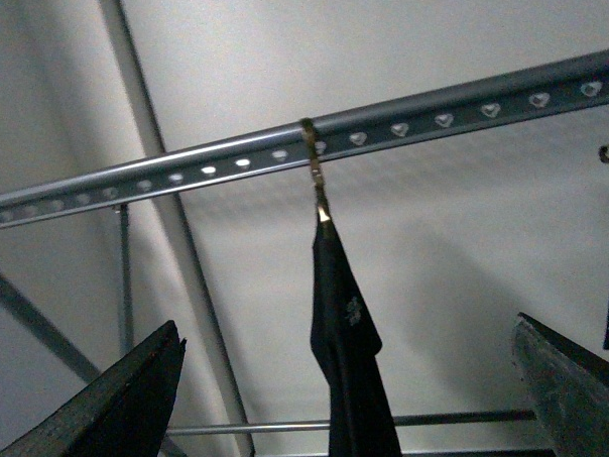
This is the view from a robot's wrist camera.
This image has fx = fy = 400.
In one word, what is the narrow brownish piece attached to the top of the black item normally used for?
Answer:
Hanging
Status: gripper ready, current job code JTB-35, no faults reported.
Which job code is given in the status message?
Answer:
The job code is JTB-35.
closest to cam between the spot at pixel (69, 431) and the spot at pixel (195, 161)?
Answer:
spot at pixel (69, 431)
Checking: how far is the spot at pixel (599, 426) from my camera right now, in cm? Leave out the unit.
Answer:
7.3
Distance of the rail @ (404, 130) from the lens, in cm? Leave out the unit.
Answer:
51.2
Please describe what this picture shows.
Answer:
A black item hangs from a perforated metal rail in front of a pale backdrop, with dark gripper fingers visible at the lower left and right.
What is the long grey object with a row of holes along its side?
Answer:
It is a metal rail.
